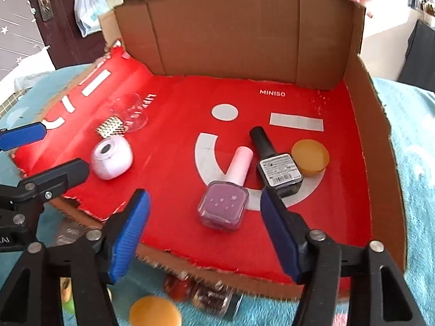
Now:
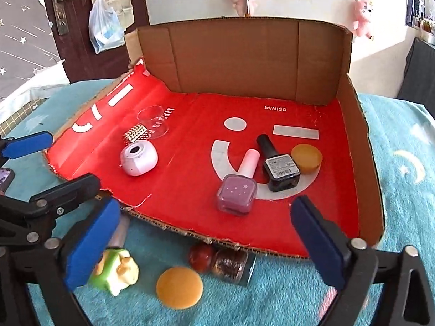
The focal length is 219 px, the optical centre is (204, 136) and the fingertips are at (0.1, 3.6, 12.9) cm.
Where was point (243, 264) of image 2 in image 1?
[229, 296]
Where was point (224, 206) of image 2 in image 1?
[209, 221]
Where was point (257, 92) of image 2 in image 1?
[251, 74]
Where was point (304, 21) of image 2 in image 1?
out of view
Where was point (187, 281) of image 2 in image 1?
[163, 312]
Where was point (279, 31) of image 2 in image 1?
[276, 2]
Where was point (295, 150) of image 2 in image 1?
[296, 147]
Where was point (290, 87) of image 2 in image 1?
[290, 67]
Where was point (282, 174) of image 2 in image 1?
[280, 181]
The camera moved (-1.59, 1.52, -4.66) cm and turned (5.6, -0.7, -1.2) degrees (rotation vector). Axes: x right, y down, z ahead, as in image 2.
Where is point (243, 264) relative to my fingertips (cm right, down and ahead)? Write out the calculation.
Same point in image 1: (229, 296)
Lens distortion: too large to triangulate
Depth by eye ≈ 14.3 cm
Right of the camera ≈ 2.9 cm
Down from the camera ≈ 9.7 cm
From the fingertips = (right, down, depth) − fingertips = (2.9, 9.7, 14.3) − (0.1, 3.6, 12.9) = (2.8, 6.1, 1.4) cm
Would the fingertips close on that exact spot? no
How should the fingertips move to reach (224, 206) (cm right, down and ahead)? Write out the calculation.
Same point in image 1: (209, 221)
Lens distortion: small
Without the rotation = (209, 221) rotated by (-5.6, 0.7, 1.2) degrees = (210, 247)
Parallax in y = 247 − 206 = 41 px
Pixels from centre = 247 − 136 = 111 px
Depth = (focal length × move down − pixels from centre × move ahead) / parallax = (219 × 1.52 − 111 × (-4.66)) / 41 = (332.88 − (-517.26)) / 41 = 850.14 / 41 = 20.7 cm
Right of the camera ≈ 2.0 cm
Down from the camera ≈ 6.9 cm
From the fingertips = (right, down, depth) − fingertips = (2.0, 6.9, 20.7) − (0.1, 3.6, 12.9) = (1.9, 3.3, 7.8) cm
Would the fingertips close on that exact spot? no
